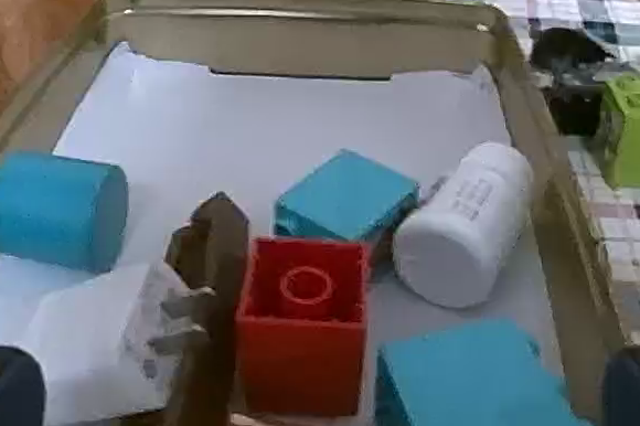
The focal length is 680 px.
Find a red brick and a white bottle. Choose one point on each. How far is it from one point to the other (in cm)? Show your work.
Red brick: pixel (302, 328), depth ≈ 15.6 cm
White bottle: pixel (468, 223), depth ≈ 19.8 cm
Gap in the image plane ≈ 5.3 cm
Depth gap = 19.8 − 15.6 = 4.2 cm
Distance = √(gap in the image plane² + depth gap²) = √(5.3² + 4.2²) = 6.8 cm
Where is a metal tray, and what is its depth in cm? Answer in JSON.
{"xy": [573, 179], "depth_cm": 20.0}
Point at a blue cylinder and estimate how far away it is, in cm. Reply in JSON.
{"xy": [60, 212], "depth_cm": 20.3}
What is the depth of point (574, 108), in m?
0.297
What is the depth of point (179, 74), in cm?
33.0
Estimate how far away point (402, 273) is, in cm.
21.5
